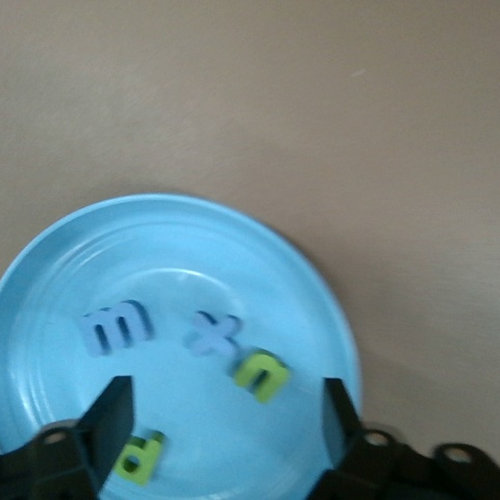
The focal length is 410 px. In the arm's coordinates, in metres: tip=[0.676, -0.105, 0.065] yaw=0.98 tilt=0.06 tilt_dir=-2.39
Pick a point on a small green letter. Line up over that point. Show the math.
Small green letter: pixel (261, 370)
Going straight down, the gripper lands at: (239, 360)
Offset right in the picture ≈ 0.011 m
Offset up in the picture ≈ -0.006 m
Picture right, in the arm's axes = (cos(yaw), sin(yaw)) = (cos(0.98), sin(0.98)) = (0.557, 0.830)
Picture up, in the arm's axes = (-sin(yaw), cos(yaw)) = (-0.830, 0.557)
Move = offset right · picture right + offset up · picture up = 0.011 · (0.557, 0.830) + (-0.006) · (-0.830, 0.557) = (0.011, 0.006) m
New position = tip + move = (0.676, -0.105) + (0.011, 0.006) = (0.687, -0.099) m
Length of the move = √(0.011² + 0.006²) = 0.013 m
Lined up before moving (within 0.02 m)? 0.013 < 0.02, so yes
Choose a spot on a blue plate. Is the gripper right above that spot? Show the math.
Blue plate: pixel (194, 286)
Going straight down, the gripper lands at: (239, 360)
Offset right in the picture ≈ -0.025 m
Offset up in the picture ≈ 0.040 m
Picture right, in the arm's axes = (cos(yaw), sin(yaw)) = (cos(0.98), sin(0.98)) = (0.557, 0.830)
Picture up, in the arm's axes = (-sin(yaw), cos(yaw)) = (-0.830, 0.557)
Move = offset right · picture right + offset up · picture up = -0.025 · (0.557, 0.830) + 0.040 · (-0.830, 0.557) = (-0.047, 0.002) m
New position = tip + move = (0.676, -0.105) + (-0.047, 0.002) = (0.629, -0.103) m
Length of the move = √((-0.047)² + 0.002²) = 0.047 m
Lined up (within 0.02 m)? 0.047 ≥ 0.02, so no
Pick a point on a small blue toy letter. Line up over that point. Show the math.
Small blue toy letter: pixel (108, 328)
Going straight down, the gripper lands at: (239, 360)
Offset right in the picture ≈ -0.071 m
Offset up in the picture ≈ 0.019 m
Picture right, in the arm's axes = (cos(yaw), sin(yaw)) = (cos(0.98), sin(0.98)) = (0.557, 0.830)
Picture up, in the arm's axes = (-sin(yaw), cos(yaw)) = (-0.830, 0.557)
Move = offset right · picture right + offset up · picture up = -0.071 · (0.557, 0.830) + 0.019 · (-0.830, 0.557) = (-0.055, -0.048) m
New position = tip + move = (0.676, -0.105) + (-0.055, -0.048) = (0.621, -0.153) m
Length of the move = √((-0.055)² + (-0.048)²) = 0.073 m
Lined up before moving (within 0.02 m)? 0.073 ≥ 0.02, so no
